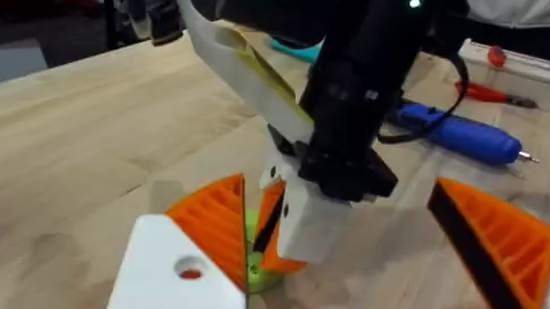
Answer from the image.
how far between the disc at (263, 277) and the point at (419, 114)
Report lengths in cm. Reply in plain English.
I'd say 35.9 cm.
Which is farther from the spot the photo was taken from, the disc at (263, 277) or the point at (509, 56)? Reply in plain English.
The more distant is the point at (509, 56).
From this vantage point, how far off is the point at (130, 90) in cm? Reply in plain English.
58.9 cm, roughly.
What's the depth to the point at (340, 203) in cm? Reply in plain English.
It's roughly 26.3 cm from the lens.
